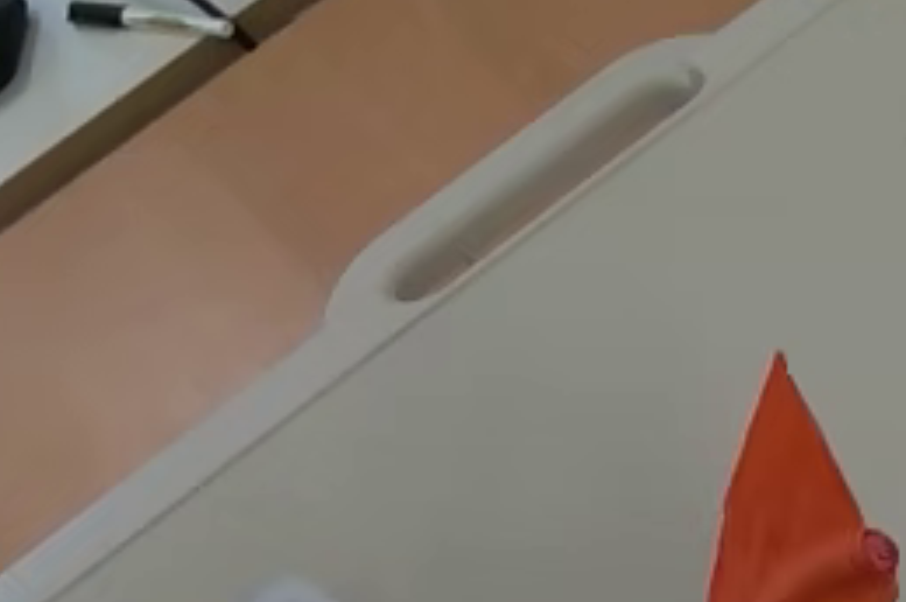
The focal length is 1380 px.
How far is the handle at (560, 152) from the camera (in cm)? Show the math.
Actual size ≈ 12.3 cm
Endpoints: (334, 321), (690, 56)
Size in pixels = √((690 - 334)² + (321 - 56)²) = 444 px
Depth = focal length × actual size / size in pixels = 1380 × 12.3 / 444 = 38.2 cm
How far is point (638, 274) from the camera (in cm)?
33.7
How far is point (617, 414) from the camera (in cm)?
31.7
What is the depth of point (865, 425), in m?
0.297
